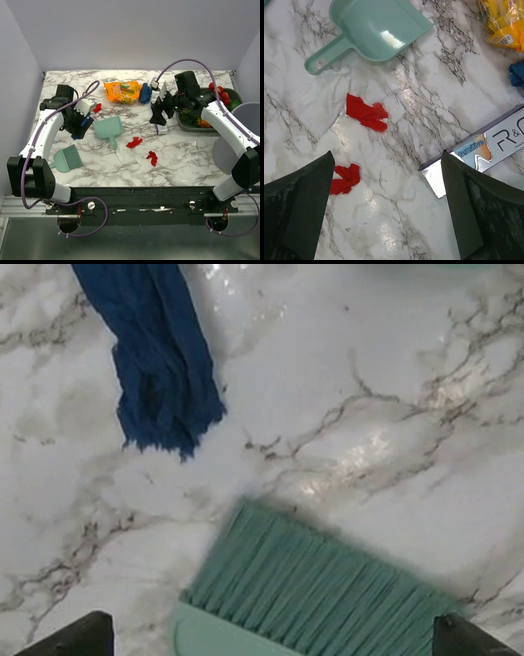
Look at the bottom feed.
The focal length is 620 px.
Straight-line range from the fingertips to the long dark blue scrap near column 146, row 304: 130 millimetres.
